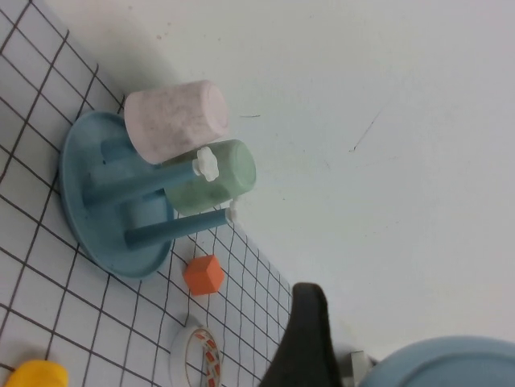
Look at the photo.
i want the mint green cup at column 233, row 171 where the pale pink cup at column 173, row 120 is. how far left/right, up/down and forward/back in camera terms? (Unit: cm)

left by 5.7 cm, then up by 4.8 cm, then back by 3.3 cm

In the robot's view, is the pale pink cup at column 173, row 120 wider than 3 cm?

yes

